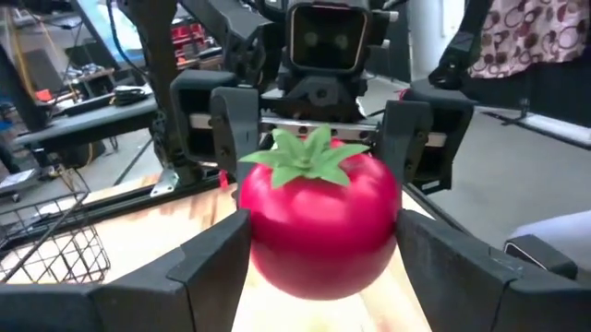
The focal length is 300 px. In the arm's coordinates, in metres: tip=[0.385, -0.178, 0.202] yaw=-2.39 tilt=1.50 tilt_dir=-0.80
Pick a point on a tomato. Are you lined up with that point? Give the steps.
Tomato: pixel (319, 218)
Spot straight below the gripper: (325, 220)
Error right in the image ≈ -0.001 m
Error up in the image ≈ -0.009 m
Image right, in the arm's axes = (cos(yaw), sin(yaw)) = (cos(-2.39), sin(-2.39)) = (-0.731, -0.683)
Image up, in the arm's axes = (-sin(yaw), cos(yaw)) = (0.683, -0.731)
Move = error right · image right + error up · image up = -0.001 · (-0.731, -0.683) + (-0.009) · (0.683, -0.731) = (-0.005, 0.007) m
New position = tip + move = (0.385, -0.178) + (-0.005, 0.007) = (0.380, -0.171) m
Length of the move = √((-0.005)² + 0.007²) = 0.009 m
Lined up (within 0.02 m)? 0.009 < 0.02, so yes
